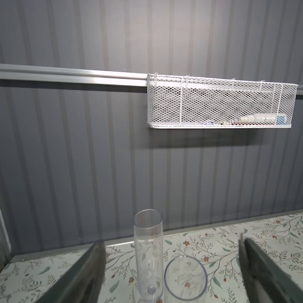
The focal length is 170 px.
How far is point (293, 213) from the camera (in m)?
0.700
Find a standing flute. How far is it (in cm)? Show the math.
Pixel: (185, 275)
Endpoints: (164, 278), (208, 278)
Span in the image = 208 - 164 = 44 px
Real span: about 4.6 cm
Depth = focal length * real span / span in the image = 170 * 4.6 / 44 = 17.8 cm
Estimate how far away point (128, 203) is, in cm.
55.4
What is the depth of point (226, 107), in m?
0.420
